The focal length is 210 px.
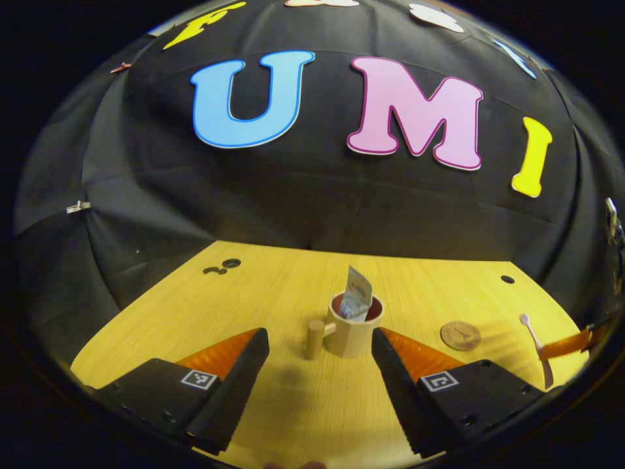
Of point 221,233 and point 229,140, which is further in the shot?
point 221,233

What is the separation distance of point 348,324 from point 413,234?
1.293 feet

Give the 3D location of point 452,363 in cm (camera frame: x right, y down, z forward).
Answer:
(7.3, 7.7, 7.0)

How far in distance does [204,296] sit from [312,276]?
255mm

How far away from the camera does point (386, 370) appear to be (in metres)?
0.094

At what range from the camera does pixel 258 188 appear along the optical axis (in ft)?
1.717

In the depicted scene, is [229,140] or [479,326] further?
[229,140]

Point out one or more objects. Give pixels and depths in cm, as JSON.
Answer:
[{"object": "cup", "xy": [351, 335], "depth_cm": 23.4}, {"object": "toothpaste", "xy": [357, 301], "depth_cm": 22.6}]

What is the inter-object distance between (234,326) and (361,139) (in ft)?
1.628

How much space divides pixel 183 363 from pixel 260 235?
1.792 feet

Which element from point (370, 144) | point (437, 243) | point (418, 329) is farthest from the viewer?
point (437, 243)

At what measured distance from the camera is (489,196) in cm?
40.9

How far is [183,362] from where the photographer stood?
0.076 meters

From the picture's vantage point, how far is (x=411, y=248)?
1.780 feet

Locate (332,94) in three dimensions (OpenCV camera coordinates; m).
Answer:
(0.038, -0.349, 0.359)

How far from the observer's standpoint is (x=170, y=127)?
42.3cm

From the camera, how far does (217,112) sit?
15.26 inches

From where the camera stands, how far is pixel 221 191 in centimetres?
53.8
